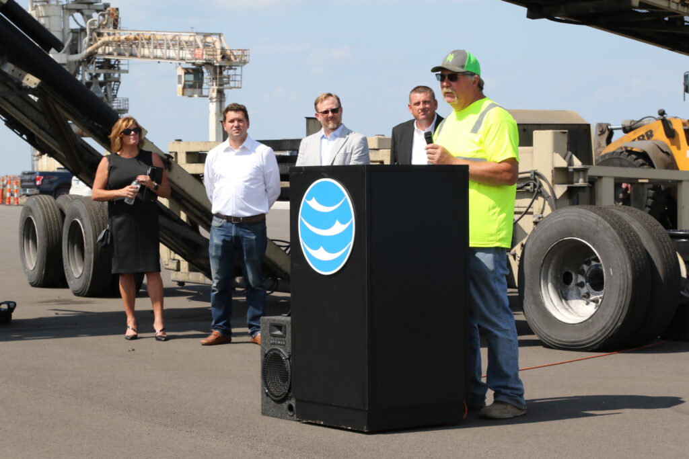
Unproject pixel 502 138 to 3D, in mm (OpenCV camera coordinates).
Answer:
(856, -490, 5824)

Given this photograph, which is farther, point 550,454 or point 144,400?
point 144,400

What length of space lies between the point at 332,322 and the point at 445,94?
1.45 metres

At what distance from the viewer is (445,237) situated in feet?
18.4

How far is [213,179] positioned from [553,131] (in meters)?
2.91

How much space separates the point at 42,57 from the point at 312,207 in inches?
173

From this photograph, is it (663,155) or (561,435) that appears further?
(663,155)

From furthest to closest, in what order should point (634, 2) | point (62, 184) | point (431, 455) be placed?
1. point (62, 184)
2. point (634, 2)
3. point (431, 455)

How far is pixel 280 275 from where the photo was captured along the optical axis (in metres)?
10.9

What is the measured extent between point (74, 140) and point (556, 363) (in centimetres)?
523

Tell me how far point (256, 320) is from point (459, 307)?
353 cm

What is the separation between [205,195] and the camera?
1058 cm

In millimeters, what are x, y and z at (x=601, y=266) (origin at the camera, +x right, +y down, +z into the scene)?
(1995, 288, 8383)

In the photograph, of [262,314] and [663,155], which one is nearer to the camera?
[262,314]

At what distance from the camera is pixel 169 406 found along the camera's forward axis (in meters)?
6.19

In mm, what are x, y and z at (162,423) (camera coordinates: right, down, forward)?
(-968, 1030, 5734)

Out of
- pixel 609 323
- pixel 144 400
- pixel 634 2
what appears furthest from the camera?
pixel 634 2

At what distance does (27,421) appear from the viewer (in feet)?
18.9

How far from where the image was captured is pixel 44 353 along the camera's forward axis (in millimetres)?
8227

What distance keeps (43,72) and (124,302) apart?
82.4 inches

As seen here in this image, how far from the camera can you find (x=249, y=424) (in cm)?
571

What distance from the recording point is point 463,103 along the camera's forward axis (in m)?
5.96

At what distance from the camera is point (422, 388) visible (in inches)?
217
